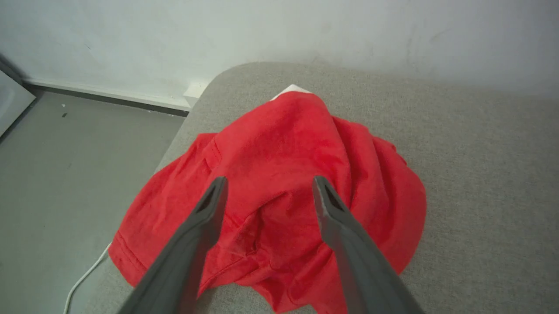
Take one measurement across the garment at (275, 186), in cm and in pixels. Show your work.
Actual span ≈ 16.9 cm
Endpoints: (256, 290), (293, 91)
Span in the image = √((293 - 256)² + (290 - 91)²) = 202 px
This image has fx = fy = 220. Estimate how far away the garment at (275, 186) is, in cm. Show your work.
Distance from the camera = focal length × actual span / span in the image = 220 × 16.9 / 202 = 18.4 cm
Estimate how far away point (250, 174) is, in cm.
17.5
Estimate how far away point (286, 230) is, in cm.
15.5
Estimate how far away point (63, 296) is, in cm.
54.5
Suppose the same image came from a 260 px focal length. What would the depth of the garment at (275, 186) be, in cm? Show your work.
Distance from the camera = focal length × actual span / span in the image = 260 × 16.9 / 202 = 21.8 cm
